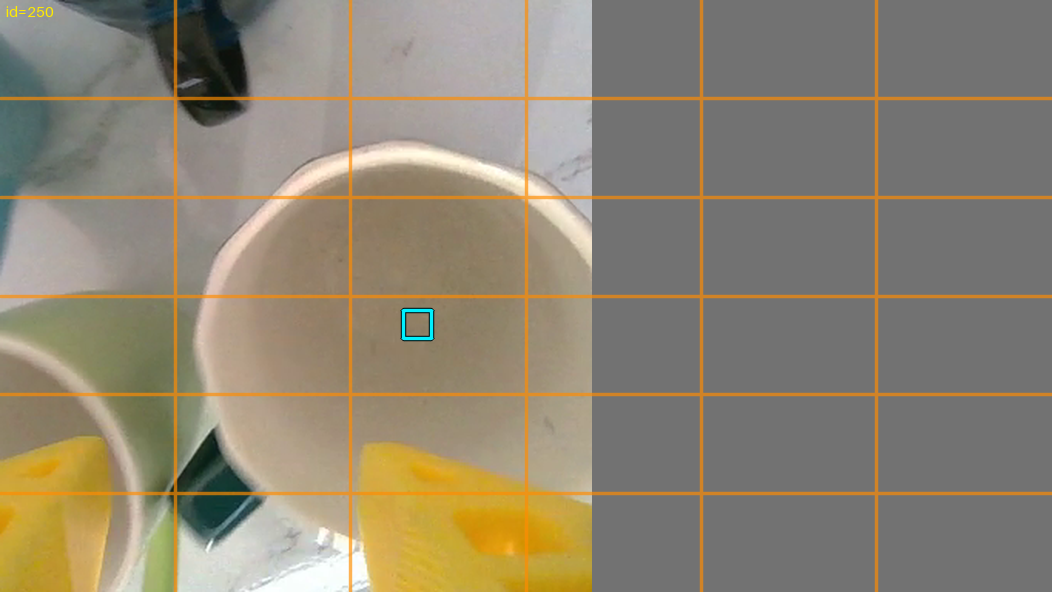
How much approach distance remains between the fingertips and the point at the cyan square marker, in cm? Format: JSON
{"value_cm": 11.8}

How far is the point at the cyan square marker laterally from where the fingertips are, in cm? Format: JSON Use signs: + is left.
{"left_cm": -6.6}

